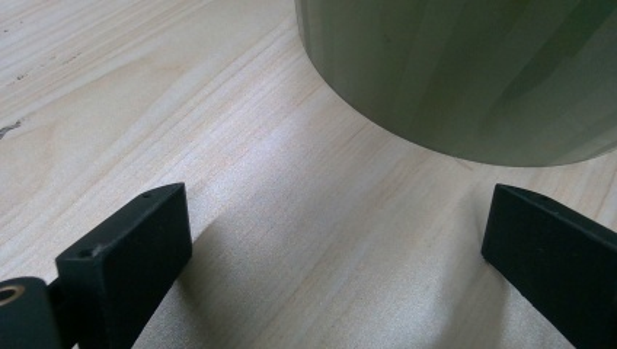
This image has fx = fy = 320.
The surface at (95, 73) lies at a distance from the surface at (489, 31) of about 6 in.
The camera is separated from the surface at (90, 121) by 5 in.
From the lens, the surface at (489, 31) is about 3 in away.
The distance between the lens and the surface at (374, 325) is 3 in.
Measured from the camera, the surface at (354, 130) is 5 in away.
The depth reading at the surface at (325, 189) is 4 in.
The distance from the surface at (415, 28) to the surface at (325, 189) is 2 in.
